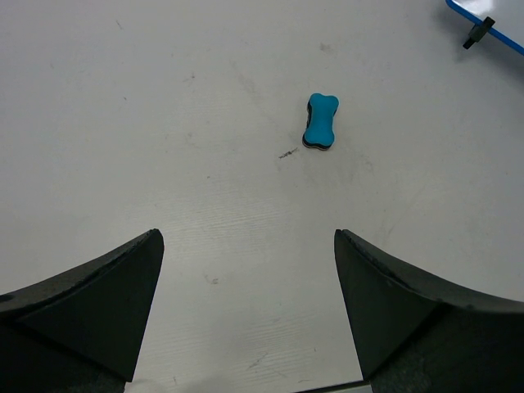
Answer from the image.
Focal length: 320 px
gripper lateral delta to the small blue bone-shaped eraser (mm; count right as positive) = 77
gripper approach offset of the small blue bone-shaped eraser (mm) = 243
